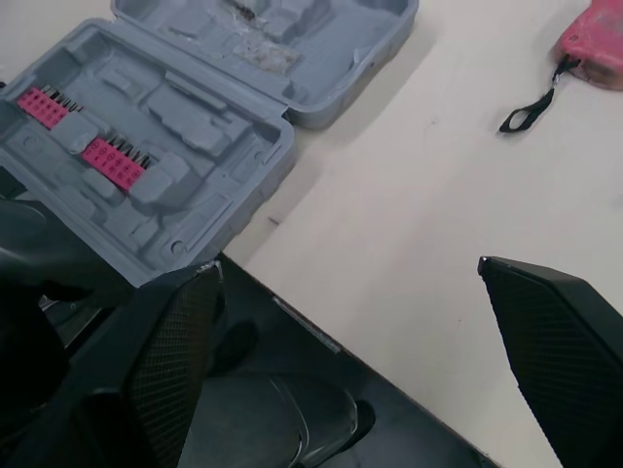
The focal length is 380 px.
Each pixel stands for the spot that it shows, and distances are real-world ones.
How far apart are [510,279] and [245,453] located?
280mm

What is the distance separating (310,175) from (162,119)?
107 mm

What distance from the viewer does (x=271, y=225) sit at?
0.214 m

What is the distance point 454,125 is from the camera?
0.222 m

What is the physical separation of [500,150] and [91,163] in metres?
0.242

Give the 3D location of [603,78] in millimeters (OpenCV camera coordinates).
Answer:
(169, -91, 222)

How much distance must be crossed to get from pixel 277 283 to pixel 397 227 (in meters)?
0.070

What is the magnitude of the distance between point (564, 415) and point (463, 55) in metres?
0.234

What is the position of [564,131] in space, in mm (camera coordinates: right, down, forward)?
(139, -57, 211)

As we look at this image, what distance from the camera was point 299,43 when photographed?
0.262m

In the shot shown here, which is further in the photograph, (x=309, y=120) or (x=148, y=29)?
(x=148, y=29)

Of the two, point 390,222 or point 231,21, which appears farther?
point 231,21

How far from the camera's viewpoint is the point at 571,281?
74 millimetres

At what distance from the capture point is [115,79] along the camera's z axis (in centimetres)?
27.8

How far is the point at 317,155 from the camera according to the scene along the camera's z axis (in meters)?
0.229

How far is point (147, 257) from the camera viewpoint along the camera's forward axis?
8.21 inches

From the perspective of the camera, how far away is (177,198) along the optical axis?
220 mm

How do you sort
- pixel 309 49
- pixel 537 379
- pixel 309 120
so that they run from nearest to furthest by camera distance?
pixel 537 379
pixel 309 120
pixel 309 49

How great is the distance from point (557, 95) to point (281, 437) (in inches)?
12.83

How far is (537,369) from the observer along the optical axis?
77mm

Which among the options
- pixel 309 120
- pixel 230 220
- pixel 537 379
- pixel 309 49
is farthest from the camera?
pixel 309 49

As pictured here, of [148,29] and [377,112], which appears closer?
[377,112]

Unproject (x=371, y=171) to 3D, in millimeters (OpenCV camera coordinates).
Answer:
(32, -36, 218)
